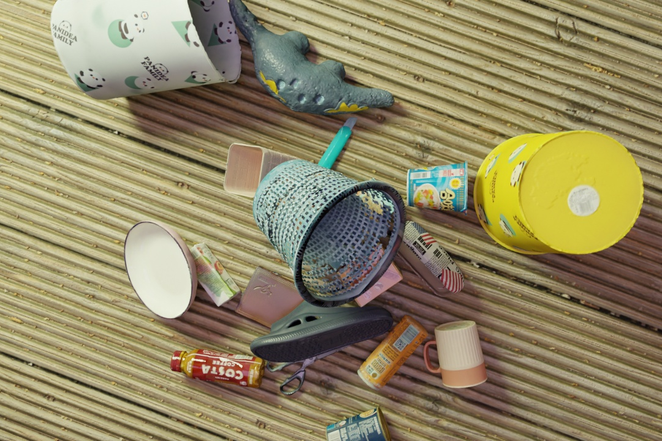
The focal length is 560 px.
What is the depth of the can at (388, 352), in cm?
106.8
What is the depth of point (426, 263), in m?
1.005
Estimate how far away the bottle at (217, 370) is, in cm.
108.6
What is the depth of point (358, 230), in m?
1.037
